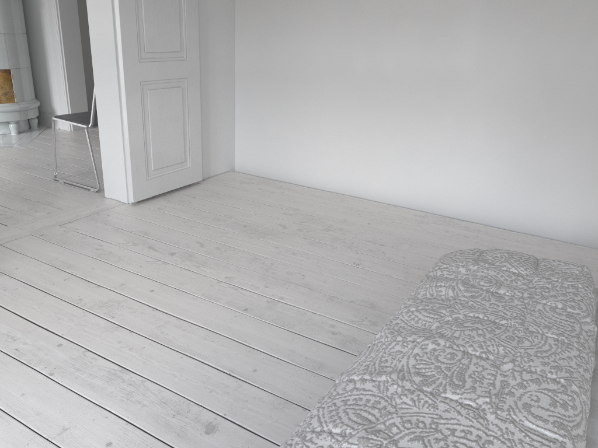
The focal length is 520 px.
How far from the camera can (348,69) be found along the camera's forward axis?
3.53 metres

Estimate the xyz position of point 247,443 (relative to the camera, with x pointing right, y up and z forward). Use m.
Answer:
(-0.15, -0.64, 1.50)

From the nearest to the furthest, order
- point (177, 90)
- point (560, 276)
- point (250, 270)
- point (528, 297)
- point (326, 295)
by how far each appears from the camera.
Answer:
point (528, 297) → point (560, 276) → point (326, 295) → point (250, 270) → point (177, 90)

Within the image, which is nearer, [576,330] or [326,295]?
[576,330]

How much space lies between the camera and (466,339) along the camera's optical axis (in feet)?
3.13

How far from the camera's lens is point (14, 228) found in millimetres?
2890

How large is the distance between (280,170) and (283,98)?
1.82 ft

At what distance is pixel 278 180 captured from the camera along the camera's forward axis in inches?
161

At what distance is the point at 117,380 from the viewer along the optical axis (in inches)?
68.0

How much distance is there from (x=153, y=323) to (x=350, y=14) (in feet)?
7.90

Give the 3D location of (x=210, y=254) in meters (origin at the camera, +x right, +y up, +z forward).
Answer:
(-0.46, -0.17, 2.70)

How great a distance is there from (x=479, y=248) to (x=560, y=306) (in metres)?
1.88

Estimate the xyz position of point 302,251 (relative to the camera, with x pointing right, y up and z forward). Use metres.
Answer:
(0.02, -0.16, 2.78)

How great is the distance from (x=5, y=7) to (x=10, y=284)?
11.8 feet

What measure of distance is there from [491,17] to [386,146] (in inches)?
39.5

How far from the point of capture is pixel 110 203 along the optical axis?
3.36m

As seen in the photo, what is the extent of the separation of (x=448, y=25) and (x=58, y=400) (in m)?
2.83

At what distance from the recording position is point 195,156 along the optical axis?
12.3 ft

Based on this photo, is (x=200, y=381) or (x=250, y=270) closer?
(x=200, y=381)

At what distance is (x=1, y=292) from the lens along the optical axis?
88.2 inches

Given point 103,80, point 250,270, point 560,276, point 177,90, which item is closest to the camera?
point 560,276

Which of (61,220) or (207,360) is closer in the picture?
(207,360)

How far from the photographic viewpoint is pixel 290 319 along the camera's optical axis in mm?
2134
